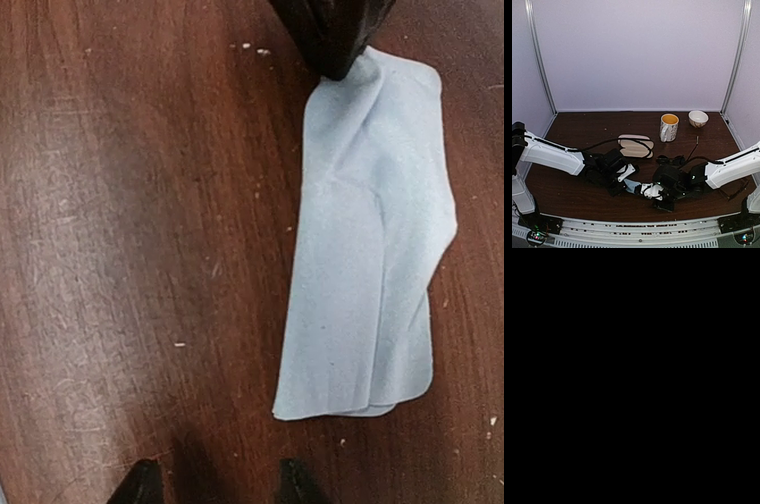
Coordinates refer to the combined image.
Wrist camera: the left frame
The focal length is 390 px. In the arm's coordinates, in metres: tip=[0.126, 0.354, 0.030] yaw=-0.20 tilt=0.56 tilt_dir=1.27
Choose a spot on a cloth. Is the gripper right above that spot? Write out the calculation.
Cloth: pixel (365, 251)
Spot straight below the gripper: (213, 452)
Gap right in the image ≈ 0.051 m
Gap up in the image ≈ 0.063 m
Image right, in the arm's axes = (cos(yaw), sin(yaw)) = (cos(-0.20), sin(-0.20)) = (0.980, -0.199)
Image up, in the arm's axes = (-sin(yaw), cos(yaw)) = (0.199, 0.980)
Move = gap right * image right + gap up * image up = 0.051 * (0.980, -0.199) + 0.063 * (0.199, 0.980) = (0.063, 0.052) m
New position = tip + move = (0.126, 0.354) + (0.063, 0.052) = (0.189, 0.406) m
Length of the move = sqrt(0.063^2 + 0.052^2) = 0.082 m
Lined up (within 0.02 m)? 0.082 >= 0.02, so no
